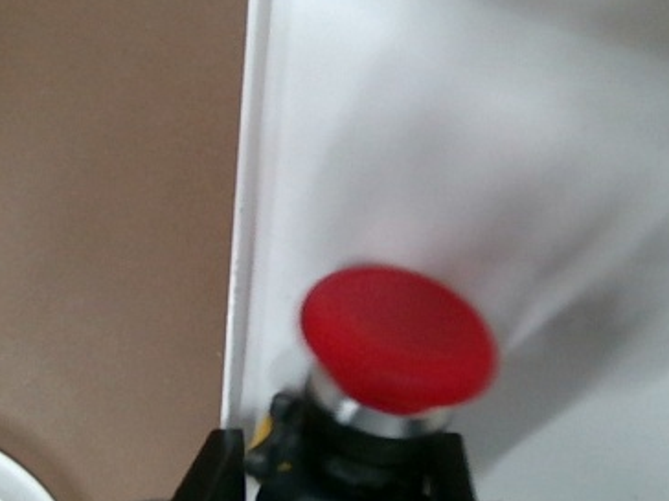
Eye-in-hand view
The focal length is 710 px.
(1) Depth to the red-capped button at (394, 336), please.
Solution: roughly 13.8cm
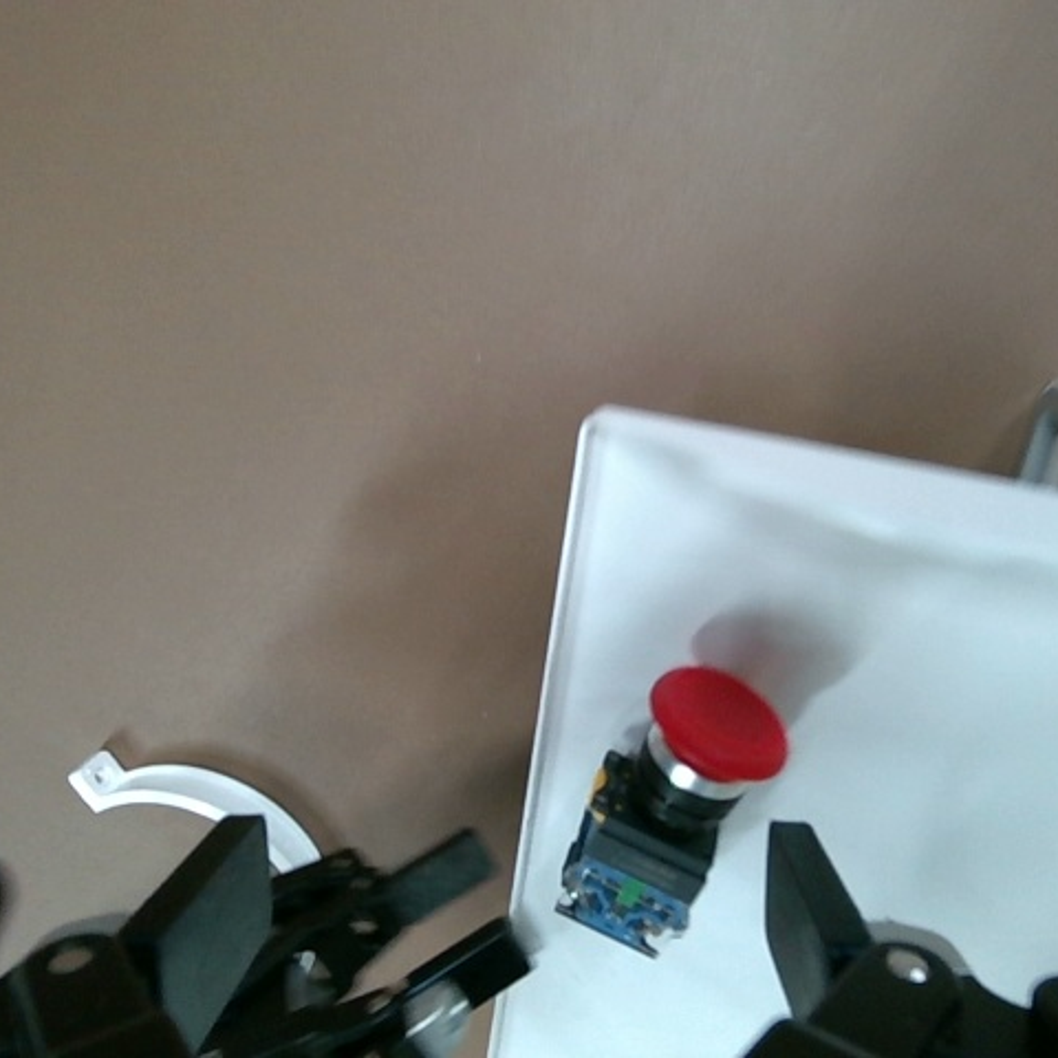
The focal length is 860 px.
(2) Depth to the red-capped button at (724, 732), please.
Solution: roughly 20.7cm
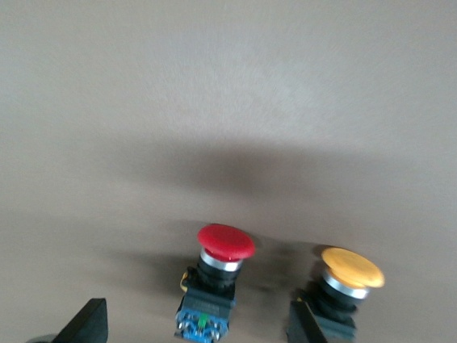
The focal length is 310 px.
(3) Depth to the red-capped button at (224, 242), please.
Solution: roughly 20.5cm
